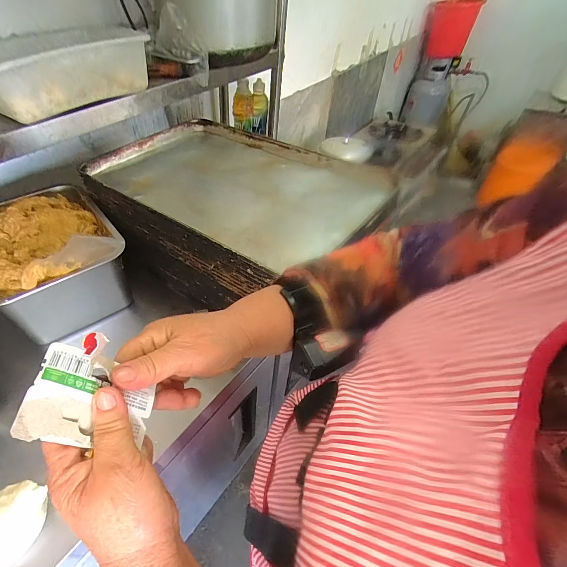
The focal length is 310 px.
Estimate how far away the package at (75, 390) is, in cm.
21.4
